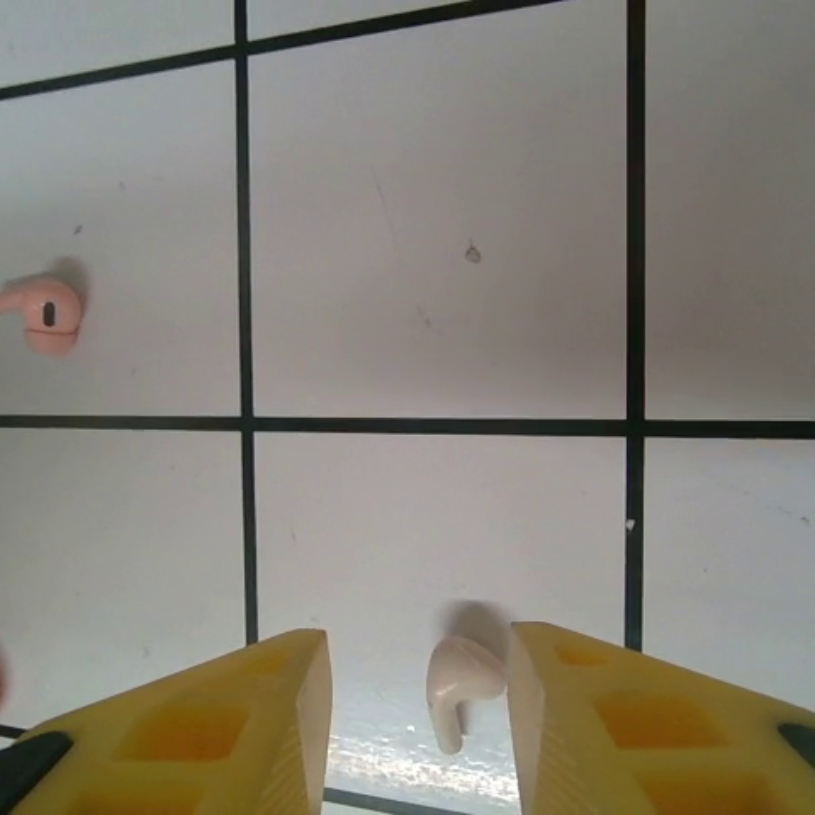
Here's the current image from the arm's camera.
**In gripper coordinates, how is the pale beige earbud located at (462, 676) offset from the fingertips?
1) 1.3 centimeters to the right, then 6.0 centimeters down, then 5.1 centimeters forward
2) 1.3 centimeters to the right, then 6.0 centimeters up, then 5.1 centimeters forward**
1

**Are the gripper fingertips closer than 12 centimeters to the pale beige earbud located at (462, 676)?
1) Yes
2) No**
1

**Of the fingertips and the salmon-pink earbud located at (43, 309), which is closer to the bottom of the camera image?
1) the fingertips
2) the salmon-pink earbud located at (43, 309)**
1

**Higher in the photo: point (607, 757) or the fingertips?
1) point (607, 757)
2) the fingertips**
2

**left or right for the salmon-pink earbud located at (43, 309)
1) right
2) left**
2

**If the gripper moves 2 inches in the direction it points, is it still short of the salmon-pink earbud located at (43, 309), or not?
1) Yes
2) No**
1

